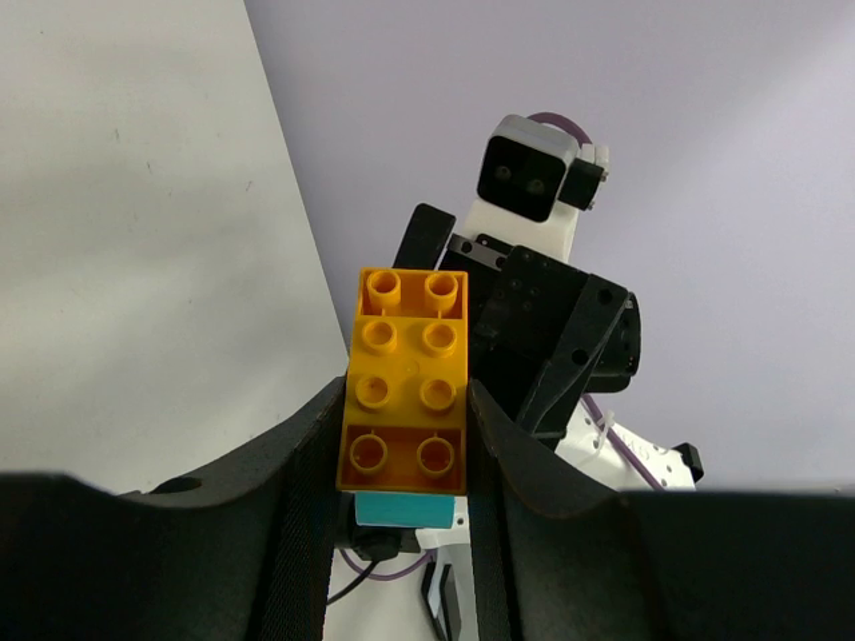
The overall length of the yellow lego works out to 2.4 inches.
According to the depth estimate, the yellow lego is 5.3 inches from the camera.
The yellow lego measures 1.2 inches across.
